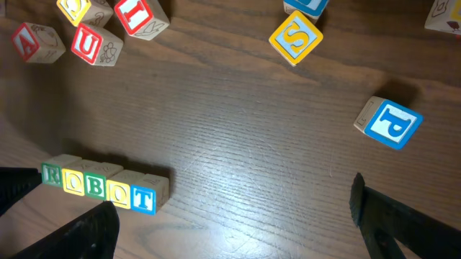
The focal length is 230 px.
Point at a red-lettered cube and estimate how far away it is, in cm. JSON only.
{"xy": [96, 45], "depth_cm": 21.6}
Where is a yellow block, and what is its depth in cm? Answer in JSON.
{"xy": [75, 11], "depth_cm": 21.4}
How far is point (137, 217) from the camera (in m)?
0.290
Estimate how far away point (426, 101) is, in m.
0.188
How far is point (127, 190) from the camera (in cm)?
24.6
